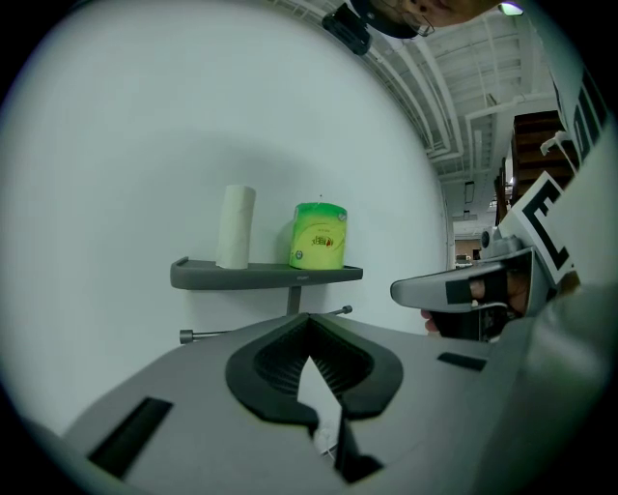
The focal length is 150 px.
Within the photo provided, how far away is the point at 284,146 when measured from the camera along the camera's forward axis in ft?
0.892

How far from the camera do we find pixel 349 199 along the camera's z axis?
38.3 centimetres

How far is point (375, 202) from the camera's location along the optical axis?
465 mm

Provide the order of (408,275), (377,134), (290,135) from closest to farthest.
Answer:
(290,135), (377,134), (408,275)

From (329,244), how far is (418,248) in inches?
32.80

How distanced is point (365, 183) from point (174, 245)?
0.508 meters

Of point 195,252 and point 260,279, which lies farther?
point 195,252

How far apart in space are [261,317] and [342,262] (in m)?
0.173

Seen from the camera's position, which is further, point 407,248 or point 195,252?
point 407,248

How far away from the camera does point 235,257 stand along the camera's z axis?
0.526ft

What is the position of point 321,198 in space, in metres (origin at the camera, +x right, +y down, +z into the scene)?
(0.030, -0.107, 0.326)

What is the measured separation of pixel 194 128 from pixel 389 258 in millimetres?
662

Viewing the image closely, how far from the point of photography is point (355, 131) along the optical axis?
1.417ft

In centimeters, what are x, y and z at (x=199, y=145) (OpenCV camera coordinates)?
(-18.0, -16.6, 18.1)

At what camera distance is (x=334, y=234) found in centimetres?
21.8

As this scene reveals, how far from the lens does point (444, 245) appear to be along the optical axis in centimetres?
160.1

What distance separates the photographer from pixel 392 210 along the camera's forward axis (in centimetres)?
54.5

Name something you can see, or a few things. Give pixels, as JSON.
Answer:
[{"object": "thin metal bar", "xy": [209, 333]}]
